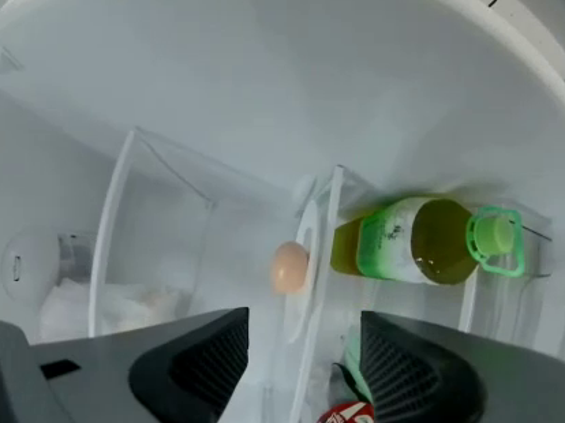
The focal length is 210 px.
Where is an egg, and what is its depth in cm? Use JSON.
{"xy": [291, 258], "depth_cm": 20.9}
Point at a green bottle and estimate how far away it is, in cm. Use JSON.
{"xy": [422, 239], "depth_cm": 17.0}
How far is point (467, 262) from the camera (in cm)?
16.0
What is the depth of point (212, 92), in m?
0.111
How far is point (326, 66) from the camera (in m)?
0.086
